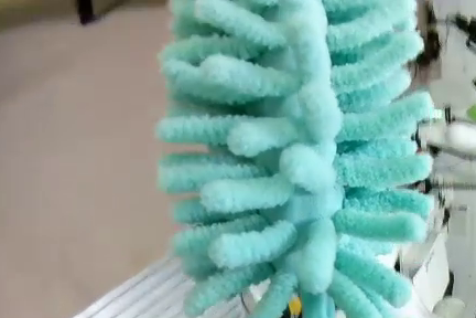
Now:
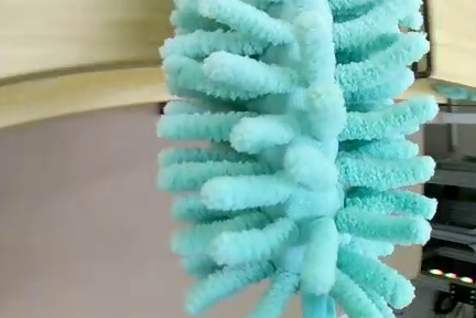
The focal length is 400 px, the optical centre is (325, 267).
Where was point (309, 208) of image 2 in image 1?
moved
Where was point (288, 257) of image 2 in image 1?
moved
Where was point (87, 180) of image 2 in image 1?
[24, 85]
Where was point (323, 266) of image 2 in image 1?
moved
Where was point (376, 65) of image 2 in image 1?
moved
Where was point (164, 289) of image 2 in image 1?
[95, 176]
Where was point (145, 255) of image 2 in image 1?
[76, 146]
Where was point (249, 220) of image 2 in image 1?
moved
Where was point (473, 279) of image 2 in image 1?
hidden
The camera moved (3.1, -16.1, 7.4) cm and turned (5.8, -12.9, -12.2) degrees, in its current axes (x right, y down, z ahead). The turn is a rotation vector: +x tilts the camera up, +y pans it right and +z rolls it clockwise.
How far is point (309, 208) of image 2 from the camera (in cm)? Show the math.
In image 1: it moved, so can't triangulate
Estimated depth ≈ 9.8 cm
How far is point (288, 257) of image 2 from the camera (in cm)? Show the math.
In image 1: it moved, so can't triangulate
Estimated depth ≈ 10.1 cm
